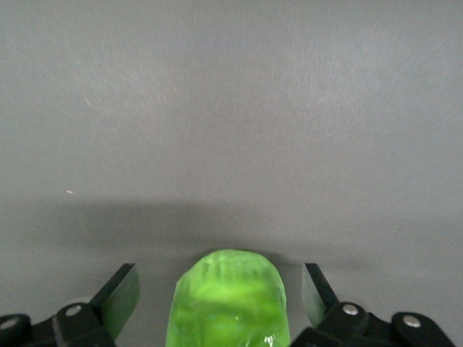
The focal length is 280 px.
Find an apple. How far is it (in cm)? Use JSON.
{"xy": [228, 300], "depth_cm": 13.1}
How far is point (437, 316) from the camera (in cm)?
18.9
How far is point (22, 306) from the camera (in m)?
0.196
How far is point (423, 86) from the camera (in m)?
0.182
